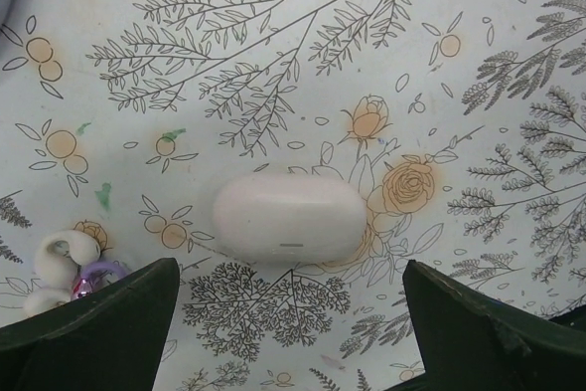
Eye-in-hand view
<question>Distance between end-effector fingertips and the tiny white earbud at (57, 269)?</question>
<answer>About 11 centimetres.</answer>
